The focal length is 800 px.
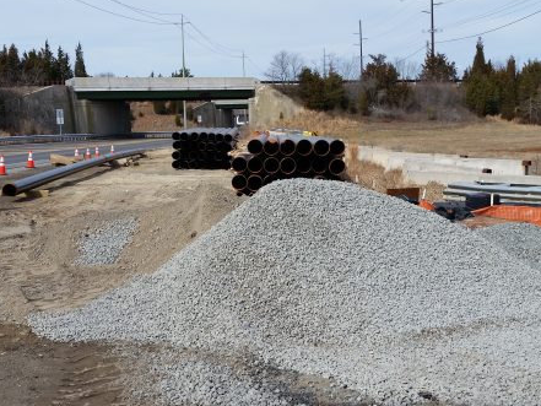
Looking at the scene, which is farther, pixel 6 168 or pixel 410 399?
pixel 6 168

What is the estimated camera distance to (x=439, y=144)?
140ft

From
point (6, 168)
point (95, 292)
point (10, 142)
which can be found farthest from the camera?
point (10, 142)

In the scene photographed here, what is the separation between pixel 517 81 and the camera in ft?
233

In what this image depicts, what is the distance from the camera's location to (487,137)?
48.8 metres

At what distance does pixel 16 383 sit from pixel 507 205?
1221 centimetres

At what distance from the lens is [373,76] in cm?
7222

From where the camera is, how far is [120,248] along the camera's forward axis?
36.6 feet

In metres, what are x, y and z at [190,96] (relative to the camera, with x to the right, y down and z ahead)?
(-7.40, -9.90, 74.42)

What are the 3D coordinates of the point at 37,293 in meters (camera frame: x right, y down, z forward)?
(-2.56, 1.00, 8.86)

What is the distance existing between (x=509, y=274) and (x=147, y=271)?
407 cm

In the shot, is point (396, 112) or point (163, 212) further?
point (396, 112)

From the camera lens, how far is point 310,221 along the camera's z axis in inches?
338

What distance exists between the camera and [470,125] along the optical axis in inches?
2537

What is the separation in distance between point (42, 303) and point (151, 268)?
157 cm

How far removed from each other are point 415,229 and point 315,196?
1.20m

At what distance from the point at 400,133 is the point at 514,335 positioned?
5152cm

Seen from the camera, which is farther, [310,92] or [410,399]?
[310,92]

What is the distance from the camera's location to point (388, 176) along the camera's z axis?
23915 millimetres

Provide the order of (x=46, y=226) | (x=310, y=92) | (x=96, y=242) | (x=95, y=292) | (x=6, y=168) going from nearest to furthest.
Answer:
(x=95, y=292)
(x=96, y=242)
(x=46, y=226)
(x=6, y=168)
(x=310, y=92)

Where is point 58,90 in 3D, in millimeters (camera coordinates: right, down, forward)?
(-19983, -10630, 75525)

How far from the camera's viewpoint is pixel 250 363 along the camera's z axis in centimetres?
641

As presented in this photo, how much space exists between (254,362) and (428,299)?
1.89m
